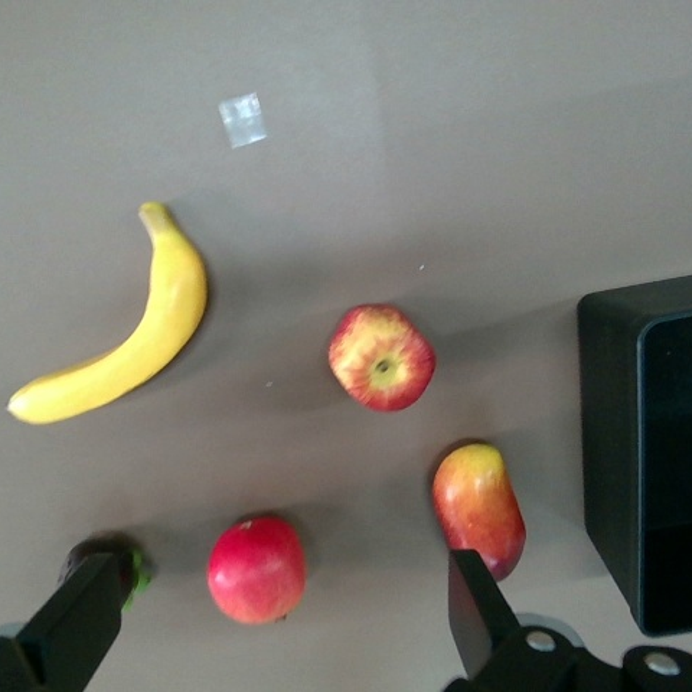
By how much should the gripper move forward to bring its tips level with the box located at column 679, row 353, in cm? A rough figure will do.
Approx. 28 cm.
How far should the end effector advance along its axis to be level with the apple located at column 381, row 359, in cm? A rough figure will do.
Approx. 21 cm.
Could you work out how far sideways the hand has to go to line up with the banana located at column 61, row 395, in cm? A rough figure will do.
Left 18 cm.
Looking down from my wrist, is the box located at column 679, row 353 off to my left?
No.
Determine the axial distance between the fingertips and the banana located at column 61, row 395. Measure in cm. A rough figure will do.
Approx. 24 cm.
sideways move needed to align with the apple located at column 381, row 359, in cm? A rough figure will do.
Right 5 cm.
